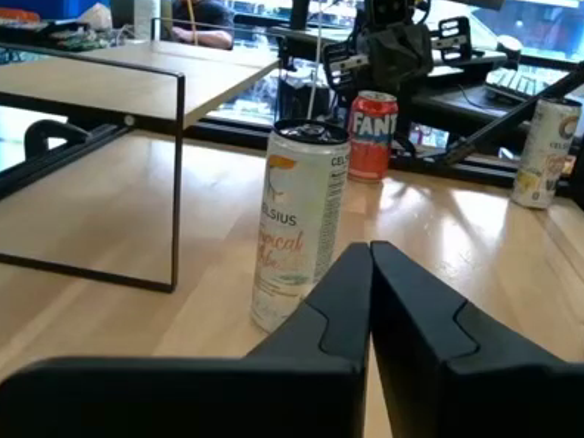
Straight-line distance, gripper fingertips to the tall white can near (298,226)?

214 millimeters

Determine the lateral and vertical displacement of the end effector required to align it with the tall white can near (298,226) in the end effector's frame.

left by 26 millimeters; down by 85 millimeters

